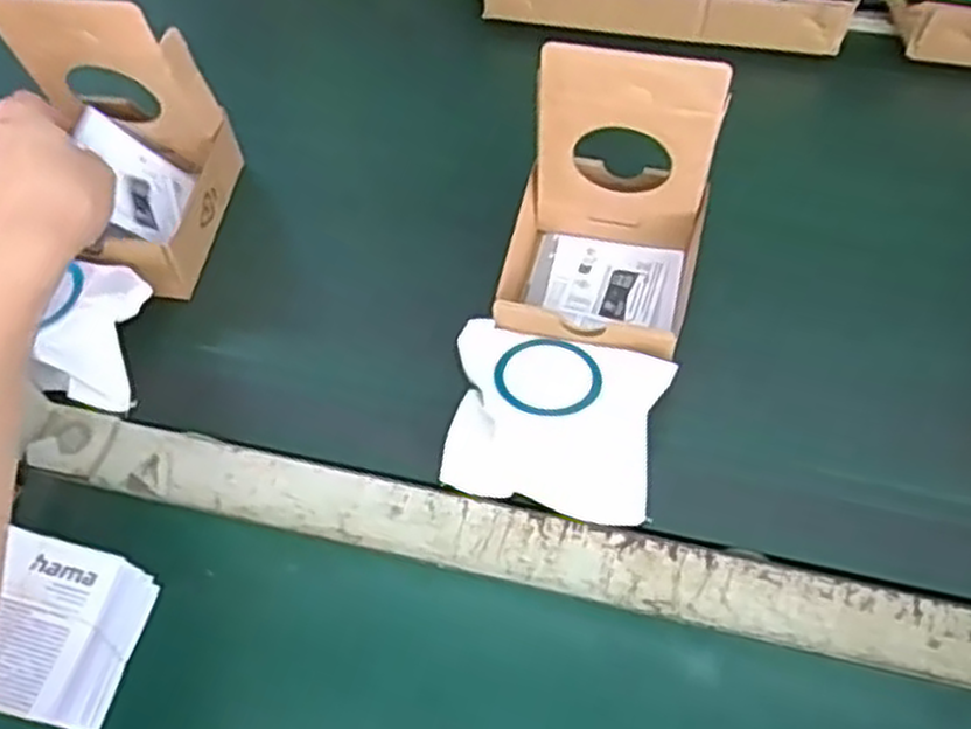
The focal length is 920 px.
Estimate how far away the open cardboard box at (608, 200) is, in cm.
47.9
